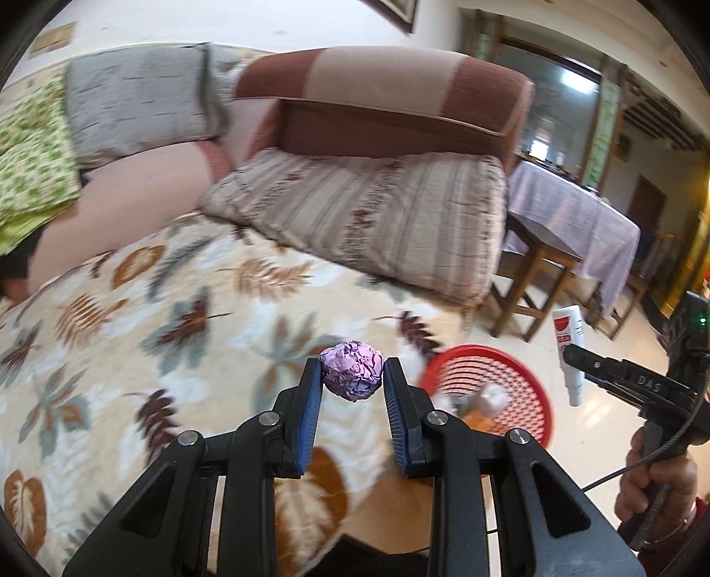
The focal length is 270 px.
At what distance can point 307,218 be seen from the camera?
1.918ft

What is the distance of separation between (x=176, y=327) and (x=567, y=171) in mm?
3513

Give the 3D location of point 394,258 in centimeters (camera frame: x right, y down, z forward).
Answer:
(7.5, -6.7, 49.5)

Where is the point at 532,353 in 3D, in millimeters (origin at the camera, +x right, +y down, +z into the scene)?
(827, 266, 1050)

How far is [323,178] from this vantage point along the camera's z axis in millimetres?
662

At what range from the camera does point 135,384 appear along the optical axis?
0.250m

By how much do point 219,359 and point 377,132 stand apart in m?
0.654

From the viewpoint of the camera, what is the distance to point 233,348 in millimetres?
335

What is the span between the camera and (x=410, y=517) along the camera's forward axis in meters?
0.228

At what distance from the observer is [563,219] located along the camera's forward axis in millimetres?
1256

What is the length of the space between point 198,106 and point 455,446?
997mm

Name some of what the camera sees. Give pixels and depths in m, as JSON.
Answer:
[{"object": "crumpled purple paper ball", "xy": [353, 371], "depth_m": 0.113}]

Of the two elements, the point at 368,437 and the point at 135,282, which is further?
the point at 135,282

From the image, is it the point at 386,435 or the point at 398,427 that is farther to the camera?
the point at 386,435

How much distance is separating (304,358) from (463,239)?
33.6 cm

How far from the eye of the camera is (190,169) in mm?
625

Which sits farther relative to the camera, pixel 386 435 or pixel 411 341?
pixel 411 341

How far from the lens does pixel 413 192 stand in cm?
53.2
